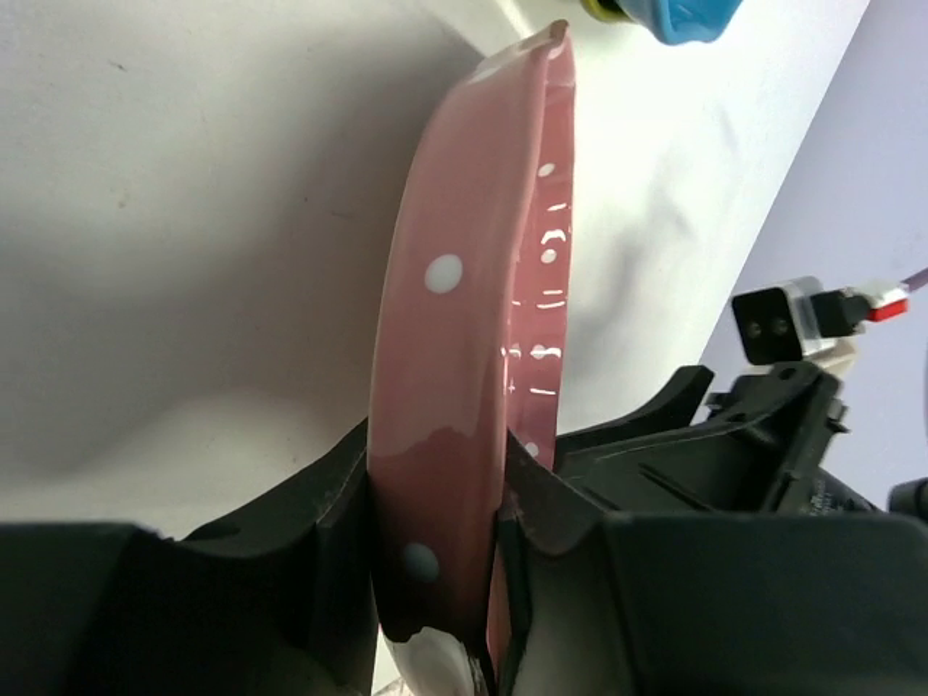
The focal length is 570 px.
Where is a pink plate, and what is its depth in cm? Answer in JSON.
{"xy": [474, 293], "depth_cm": 9.5}
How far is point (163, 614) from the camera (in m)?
0.04
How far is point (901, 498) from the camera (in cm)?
25.2
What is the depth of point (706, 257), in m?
0.52
